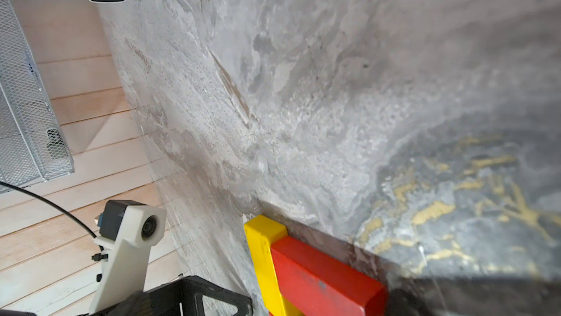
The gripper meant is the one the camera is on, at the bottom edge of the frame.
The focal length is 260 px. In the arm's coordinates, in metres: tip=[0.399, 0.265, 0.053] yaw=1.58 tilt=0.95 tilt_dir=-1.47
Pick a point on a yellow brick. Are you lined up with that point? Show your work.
Yellow brick: pixel (265, 262)
Where the gripper would land if lowered vertically: (326, 266)
Error right in the image ≈ -0.039 m
Error up in the image ≈ -0.036 m
Image right, in the arm's axes = (cos(yaw), sin(yaw)) = (cos(1.58), sin(1.58)) = (-0.009, 1.000)
Image up, in the arm's axes = (-sin(yaw), cos(yaw)) = (-1.000, -0.009)
Move = error right · image right + error up · image up = -0.039 · (-0.009, 1.000) + (-0.036) · (-1.000, -0.009) = (0.036, -0.039) m
Goal = tip + move = (0.399, 0.265) + (0.036, -0.039) = (0.435, 0.226) m
Length of the move = √(0.036² + (-0.039)²) = 0.053 m
Lined up (within 0.02 m)? 0.053 ≥ 0.02, so no
